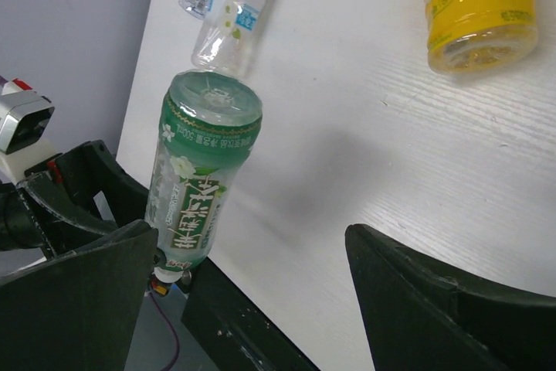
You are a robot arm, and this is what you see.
(1) A gripper sweeps horizontally across the image from the left edge to the right edge. Which does it pass first, the white cap at column 167, row 276 or the yellow bottle at column 482, row 30?
Solution: the white cap
(2) After turning the image a quarter turn clockwise, would the white cap at column 167, row 276 sit above or below the yellow bottle at column 482, row 30?
Solution: above
(3) If a printer prints this photo starting from its bottom edge, which of the white cap at column 167, row 276 or the yellow bottle at column 482, row 30 gets printed first?
Solution: the white cap
